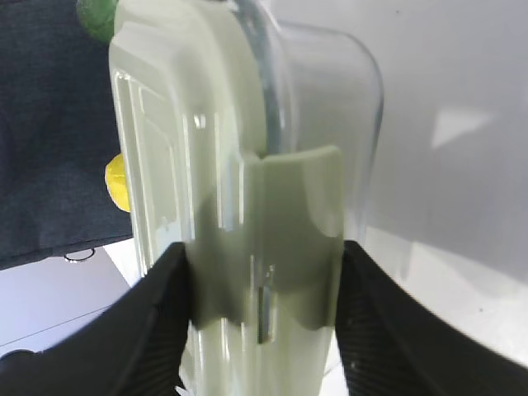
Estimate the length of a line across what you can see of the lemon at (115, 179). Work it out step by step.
Real span ~ 3.6 cm
Edge pixels: (113, 159), (120, 208)
Span in pixels = sqrt((120 - 113)**2 + (208 - 159)**2) = 49 px
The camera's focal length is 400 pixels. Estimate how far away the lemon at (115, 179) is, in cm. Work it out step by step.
Distance = focal length * real span / span in pixels = 400 * 3.6 / 49 = 29.4 cm
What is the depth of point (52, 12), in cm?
35.3
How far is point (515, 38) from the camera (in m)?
0.09
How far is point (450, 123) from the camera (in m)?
0.11
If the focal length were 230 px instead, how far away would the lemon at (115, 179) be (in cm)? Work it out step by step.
Distance = focal length * real span / span in pixels = 230 * 3.6 / 49 = 16.9 cm
